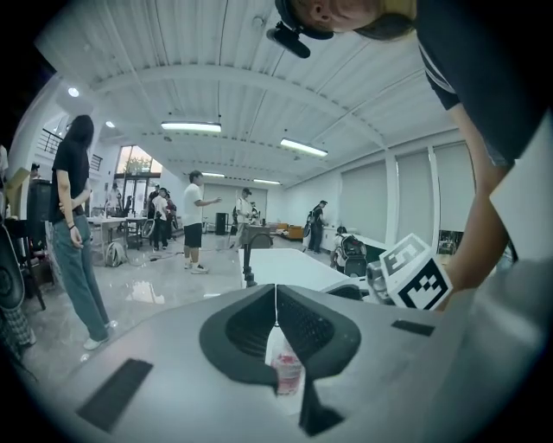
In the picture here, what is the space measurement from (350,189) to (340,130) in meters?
1.94

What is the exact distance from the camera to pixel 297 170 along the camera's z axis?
513.2 cm

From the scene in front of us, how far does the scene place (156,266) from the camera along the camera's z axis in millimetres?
1889

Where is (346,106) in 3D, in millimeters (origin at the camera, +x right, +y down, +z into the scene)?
(1303, -2102, 1777)

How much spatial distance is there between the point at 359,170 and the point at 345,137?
1255 mm

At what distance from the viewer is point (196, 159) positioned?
4.25 m

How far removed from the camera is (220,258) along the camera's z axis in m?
2.88

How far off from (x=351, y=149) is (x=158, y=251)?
5.86 metres

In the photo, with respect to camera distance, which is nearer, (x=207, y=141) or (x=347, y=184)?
(x=207, y=141)

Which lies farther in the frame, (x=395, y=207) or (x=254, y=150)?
(x=254, y=150)

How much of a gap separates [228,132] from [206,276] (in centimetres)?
326.9

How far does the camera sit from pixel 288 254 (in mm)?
1576

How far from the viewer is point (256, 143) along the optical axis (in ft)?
11.08

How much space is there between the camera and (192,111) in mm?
1904

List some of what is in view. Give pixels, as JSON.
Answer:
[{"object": "bottle", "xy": [285, 368]}]

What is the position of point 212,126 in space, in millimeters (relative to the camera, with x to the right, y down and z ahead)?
(-1215, -1819, 2063)

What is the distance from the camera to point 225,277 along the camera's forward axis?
198.9 centimetres

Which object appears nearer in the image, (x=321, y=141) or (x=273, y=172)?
(x=321, y=141)
